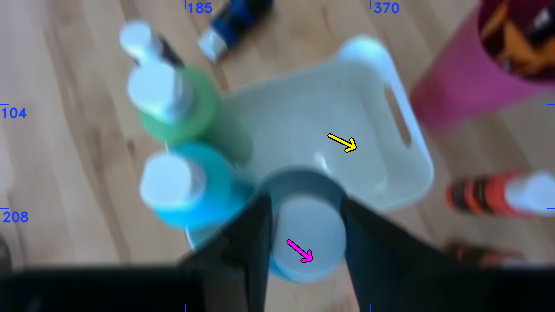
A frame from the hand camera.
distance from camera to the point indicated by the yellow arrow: 29.5 centimeters
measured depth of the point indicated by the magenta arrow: 9.1 centimeters
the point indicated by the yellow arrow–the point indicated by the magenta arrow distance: 22.0 centimeters
